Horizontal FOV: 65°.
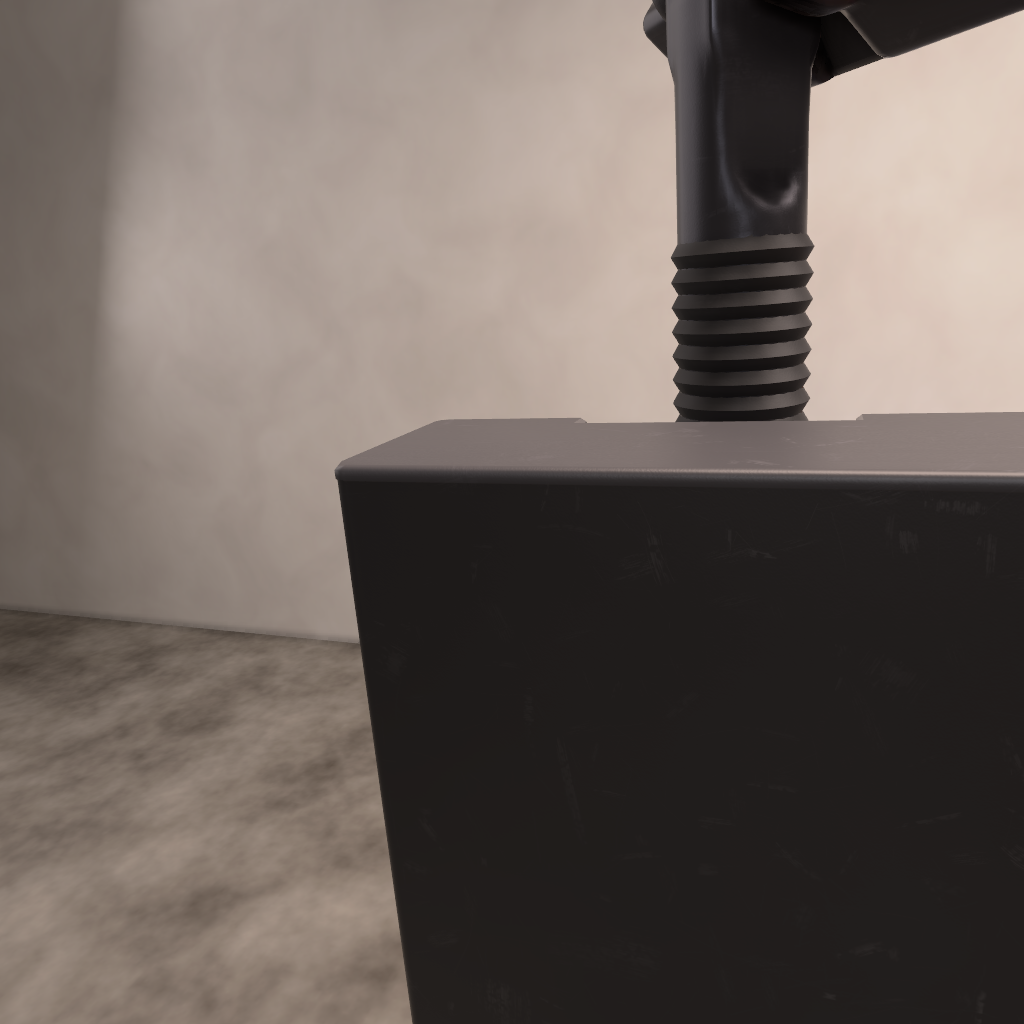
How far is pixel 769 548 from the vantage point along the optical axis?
0.735ft

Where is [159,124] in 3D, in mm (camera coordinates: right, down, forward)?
(-1162, -1277, 2645)

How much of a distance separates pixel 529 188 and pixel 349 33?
27.89 inches

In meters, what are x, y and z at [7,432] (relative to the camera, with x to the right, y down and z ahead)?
(-2.072, -0.327, 3.296)

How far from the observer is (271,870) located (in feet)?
5.99

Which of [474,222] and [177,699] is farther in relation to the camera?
[177,699]

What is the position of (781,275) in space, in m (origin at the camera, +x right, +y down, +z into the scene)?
(0.121, -0.106, 0.361)

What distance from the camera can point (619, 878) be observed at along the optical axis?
0.27m

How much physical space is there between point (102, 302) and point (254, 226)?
74.1 centimetres

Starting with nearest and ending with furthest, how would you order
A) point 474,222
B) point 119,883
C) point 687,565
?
point 687,565 < point 119,883 < point 474,222

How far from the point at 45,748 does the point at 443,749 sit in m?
2.62

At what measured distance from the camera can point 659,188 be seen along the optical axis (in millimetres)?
2173

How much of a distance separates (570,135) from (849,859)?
2279 millimetres

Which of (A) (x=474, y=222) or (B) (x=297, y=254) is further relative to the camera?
(B) (x=297, y=254)

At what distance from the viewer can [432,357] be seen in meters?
2.54

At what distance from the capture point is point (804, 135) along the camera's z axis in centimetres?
36.4

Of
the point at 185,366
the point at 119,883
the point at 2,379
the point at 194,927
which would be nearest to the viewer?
the point at 194,927

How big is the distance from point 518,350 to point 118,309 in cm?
154.9

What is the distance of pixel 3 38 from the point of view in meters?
2.76

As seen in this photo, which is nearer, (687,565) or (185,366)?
(687,565)

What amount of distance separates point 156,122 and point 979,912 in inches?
121.36

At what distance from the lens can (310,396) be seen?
2743mm

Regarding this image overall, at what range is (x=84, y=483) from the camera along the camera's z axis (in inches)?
127.09
